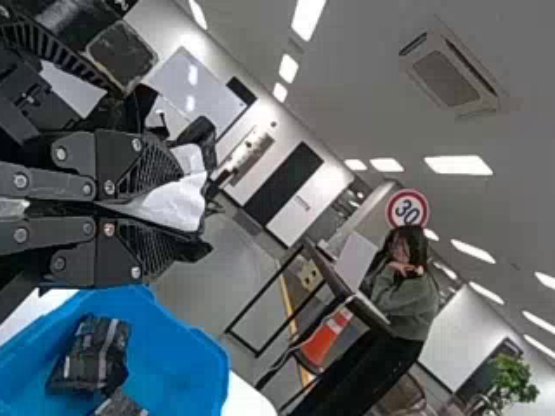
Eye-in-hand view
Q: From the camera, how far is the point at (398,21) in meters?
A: 3.05
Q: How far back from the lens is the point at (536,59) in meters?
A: 2.29
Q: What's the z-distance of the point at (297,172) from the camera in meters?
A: 7.45
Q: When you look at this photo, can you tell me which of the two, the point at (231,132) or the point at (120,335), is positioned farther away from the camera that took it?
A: point at (231,132)
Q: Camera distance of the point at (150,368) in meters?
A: 0.58
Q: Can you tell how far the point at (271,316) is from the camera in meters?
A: 4.18
